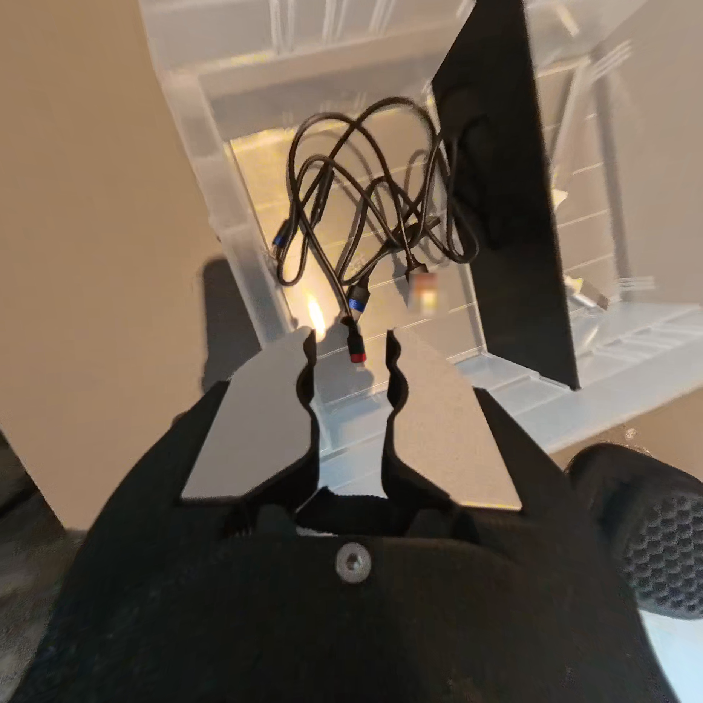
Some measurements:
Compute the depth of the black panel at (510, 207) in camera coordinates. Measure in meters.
0.163 m
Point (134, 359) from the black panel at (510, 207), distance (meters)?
0.238 m
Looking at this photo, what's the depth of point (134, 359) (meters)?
0.191 m
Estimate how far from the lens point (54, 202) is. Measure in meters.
0.170 m
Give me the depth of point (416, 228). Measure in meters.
0.199 m
